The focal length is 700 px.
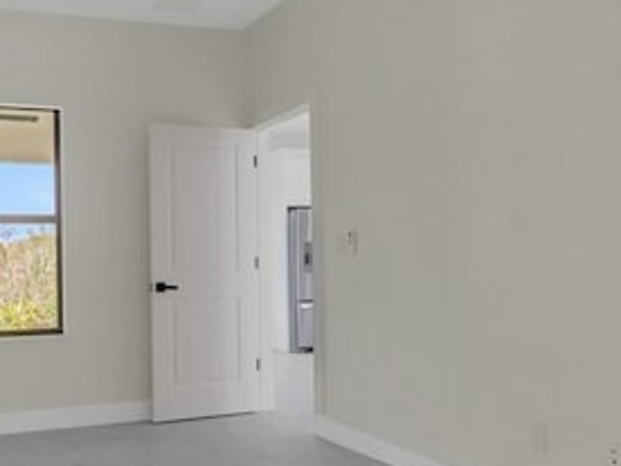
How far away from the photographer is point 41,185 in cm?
464

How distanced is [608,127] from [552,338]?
82cm

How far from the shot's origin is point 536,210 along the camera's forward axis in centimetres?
316

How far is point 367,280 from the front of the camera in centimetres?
410

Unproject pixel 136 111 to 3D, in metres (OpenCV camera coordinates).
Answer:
(-1.25, -0.87, 4.98)

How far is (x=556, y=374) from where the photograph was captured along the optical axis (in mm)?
3029

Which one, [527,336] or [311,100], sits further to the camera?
[311,100]

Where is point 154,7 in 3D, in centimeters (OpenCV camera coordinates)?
(-107, -152, 480)

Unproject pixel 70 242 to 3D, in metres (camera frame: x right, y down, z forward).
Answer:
(-1.65, 0.05, 4.64)

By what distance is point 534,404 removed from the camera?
3.11 meters

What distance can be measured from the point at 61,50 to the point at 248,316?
7.57 feet

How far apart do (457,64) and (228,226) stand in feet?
7.08

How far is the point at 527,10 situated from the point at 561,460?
182 cm

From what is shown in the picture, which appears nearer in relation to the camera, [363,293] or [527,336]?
[527,336]

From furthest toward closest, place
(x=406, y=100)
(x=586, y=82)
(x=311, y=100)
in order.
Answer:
(x=311, y=100), (x=406, y=100), (x=586, y=82)

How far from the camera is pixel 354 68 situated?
13.9 feet

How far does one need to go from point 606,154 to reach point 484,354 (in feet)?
3.22

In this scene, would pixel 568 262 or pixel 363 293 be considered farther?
pixel 363 293

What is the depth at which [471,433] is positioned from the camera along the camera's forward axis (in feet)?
11.1

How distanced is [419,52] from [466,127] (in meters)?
0.52

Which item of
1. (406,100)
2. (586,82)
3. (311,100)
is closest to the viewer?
(586,82)

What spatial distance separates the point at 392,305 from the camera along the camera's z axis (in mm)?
3919

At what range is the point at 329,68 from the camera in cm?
446
